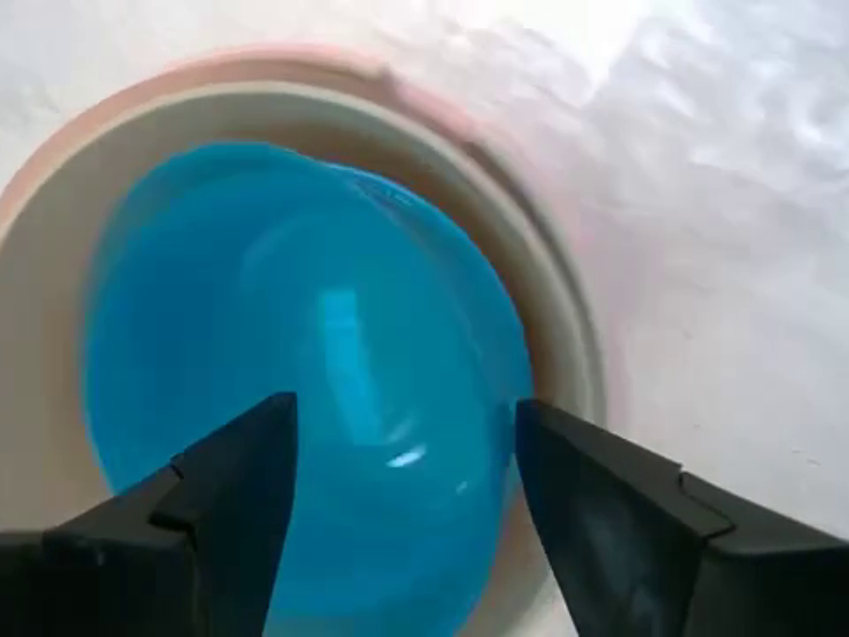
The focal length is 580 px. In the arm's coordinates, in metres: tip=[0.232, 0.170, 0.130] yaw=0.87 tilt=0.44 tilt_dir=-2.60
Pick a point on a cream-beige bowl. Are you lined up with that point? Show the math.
Cream-beige bowl: pixel (27, 356)
Spot straight below the gripper: (516, 303)
Error right in the image ~ -0.123 m
Error up in the image ~ -0.006 m
Image right, in the arm's axes = (cos(yaw), sin(yaw)) = (cos(0.87), sin(0.87)) = (0.645, 0.764)
Image up, in the arm's axes = (-sin(yaw), cos(yaw)) = (-0.764, 0.645)
Move = error right * image right + error up * image up = -0.123 * (0.645, 0.764) + (-0.006) * (-0.764, 0.645) = (-0.075, -0.098) m
Goal = tip + move = (0.232, 0.170) + (-0.075, -0.098) = (0.157, 0.072) m
Distance to move = sqrt((-0.075)**2 + (-0.098)**2) = 0.123 m
Lined up (within 0.02 m)? 0.123 >= 0.02, so no
